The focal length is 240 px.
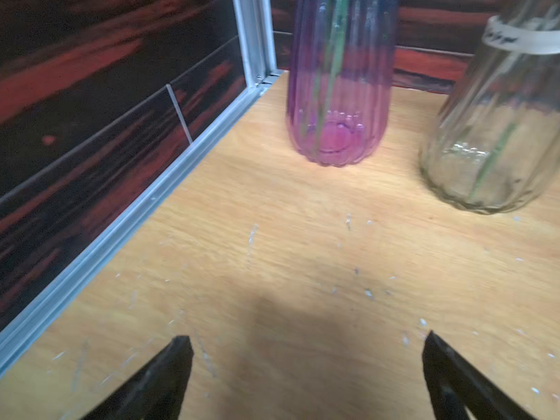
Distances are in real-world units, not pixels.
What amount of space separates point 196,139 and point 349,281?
11.96 inches

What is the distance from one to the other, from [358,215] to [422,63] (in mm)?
267

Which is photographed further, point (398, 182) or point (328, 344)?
point (398, 182)

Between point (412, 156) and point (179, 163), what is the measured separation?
30.1cm

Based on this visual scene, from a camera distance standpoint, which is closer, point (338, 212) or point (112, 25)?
point (338, 212)

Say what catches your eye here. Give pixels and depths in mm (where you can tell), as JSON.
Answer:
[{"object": "purple vase", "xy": [337, 108], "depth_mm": 207}, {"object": "clear vase", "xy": [503, 145]}]

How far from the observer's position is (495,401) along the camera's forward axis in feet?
0.189

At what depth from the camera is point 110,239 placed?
276 mm

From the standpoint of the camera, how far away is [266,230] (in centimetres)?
20.7

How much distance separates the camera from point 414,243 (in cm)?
18.5

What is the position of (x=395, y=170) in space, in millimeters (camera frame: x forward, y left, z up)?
(237, -122, 39)

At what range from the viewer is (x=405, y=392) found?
128 mm

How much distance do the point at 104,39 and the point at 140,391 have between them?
0.952 ft

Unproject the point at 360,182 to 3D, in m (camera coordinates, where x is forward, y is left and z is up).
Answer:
(0.231, -0.082, 0.026)

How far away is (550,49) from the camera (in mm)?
116

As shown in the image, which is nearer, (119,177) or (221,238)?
(221,238)

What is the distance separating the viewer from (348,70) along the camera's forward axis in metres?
0.190

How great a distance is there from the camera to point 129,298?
18.4 centimetres
